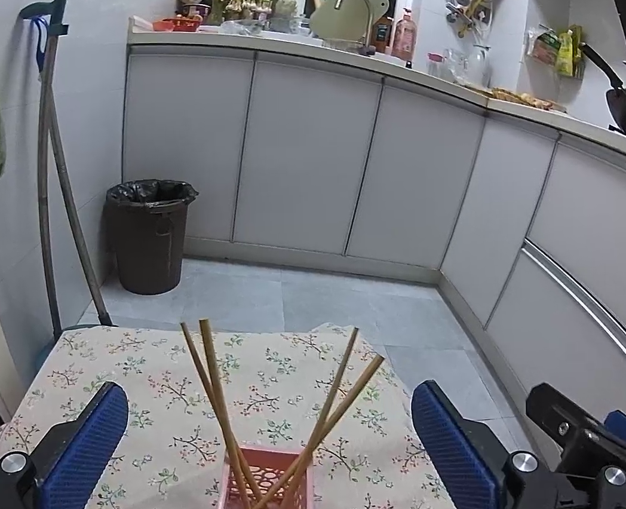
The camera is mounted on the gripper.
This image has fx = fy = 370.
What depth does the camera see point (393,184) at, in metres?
The distance from the camera to point (393,184) is 1.25m.
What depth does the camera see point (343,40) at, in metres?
The distance from the camera to point (343,40) is 1.38m.
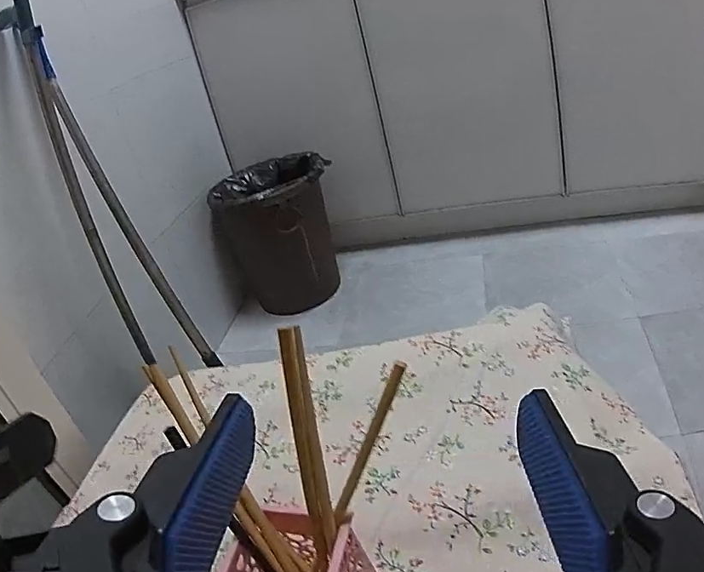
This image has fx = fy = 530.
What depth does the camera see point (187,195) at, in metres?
The distance from the camera to point (187,195) is 1.10m.
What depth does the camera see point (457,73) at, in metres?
The distance from the camera to point (457,73) is 1.07m.
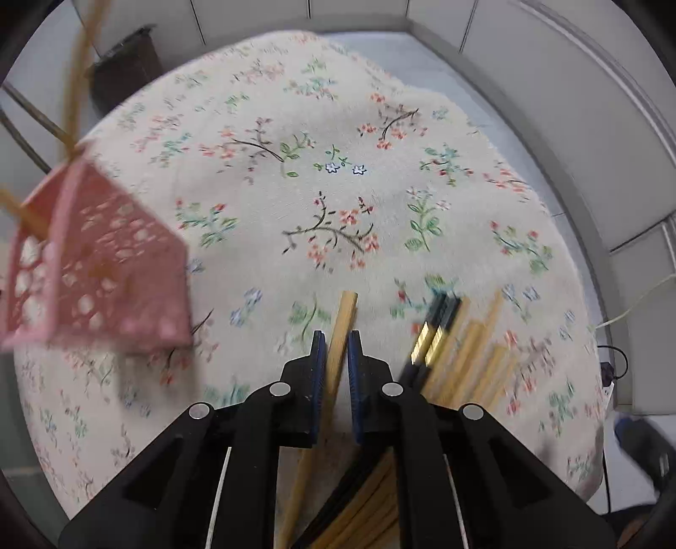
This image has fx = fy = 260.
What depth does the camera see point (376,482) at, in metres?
The distance from the camera to point (376,482) is 0.11m.
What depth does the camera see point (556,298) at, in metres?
The distance from the camera to point (556,298) is 0.14m.
